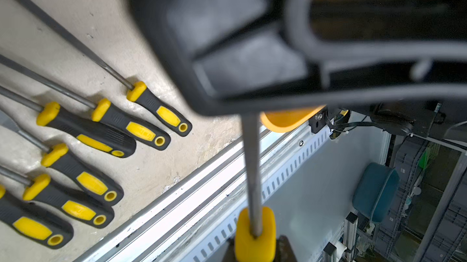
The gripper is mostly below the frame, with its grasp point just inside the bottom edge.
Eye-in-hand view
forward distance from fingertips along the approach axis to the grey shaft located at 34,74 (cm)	6.2
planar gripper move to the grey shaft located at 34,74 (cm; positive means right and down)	[-13.0, -5.5]
